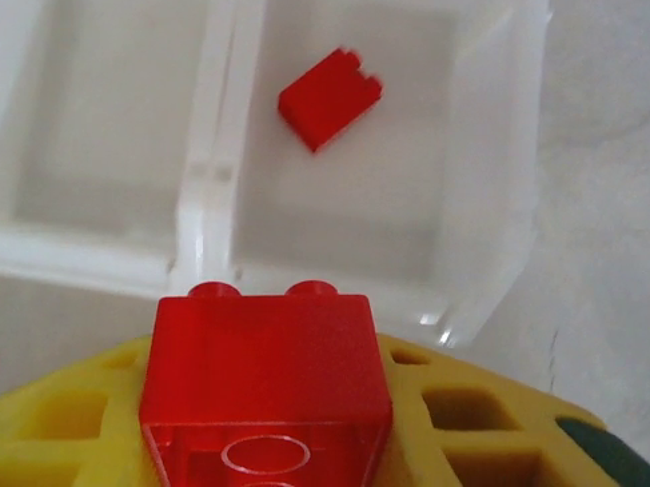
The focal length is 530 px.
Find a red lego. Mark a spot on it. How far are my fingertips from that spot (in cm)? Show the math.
Where the fingertips would meet: pixel (265, 366), depth ≈ 9.3 cm
Red lego: pixel (266, 382), depth ≈ 6.5 cm
Forward = object depth - fingertip depth = 6.5 - 9.3 = -2.8 cm
Right of the fingertips ≈ 0.0 cm
Down from the fingertips ≈ -0.8 cm
Straight-line distance = √(forward² + right² + down²) = √((-2.8)² + 0.0² + (-0.8)²) = 2.9 cm
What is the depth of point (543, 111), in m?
0.28
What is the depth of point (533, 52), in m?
0.20
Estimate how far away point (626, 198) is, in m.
0.27
